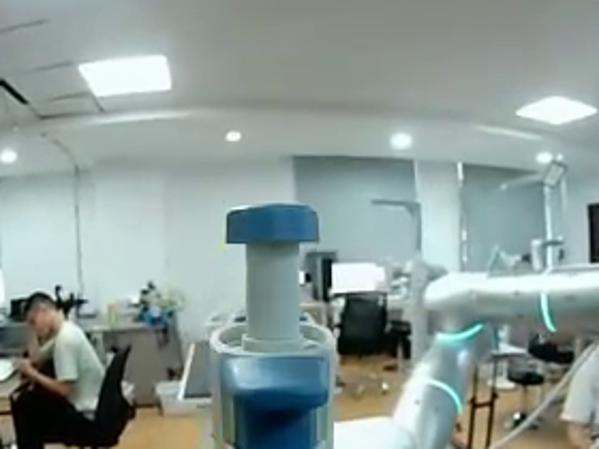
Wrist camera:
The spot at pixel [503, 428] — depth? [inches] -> It's about 116.0 in away.
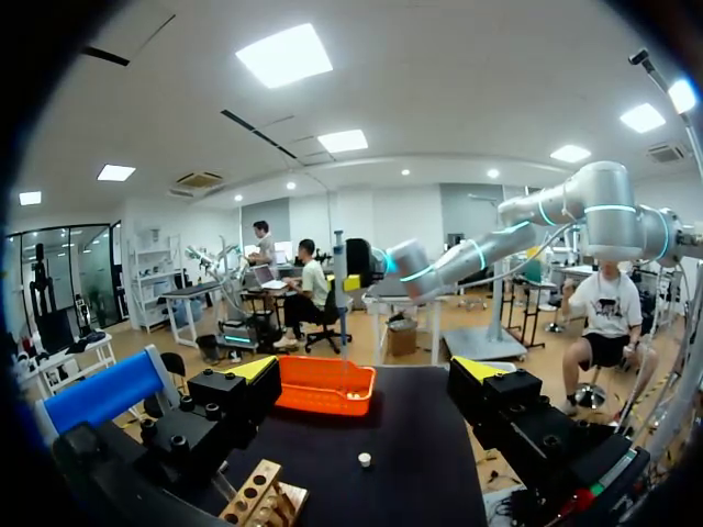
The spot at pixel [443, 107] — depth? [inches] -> It's about 76.8 in away.
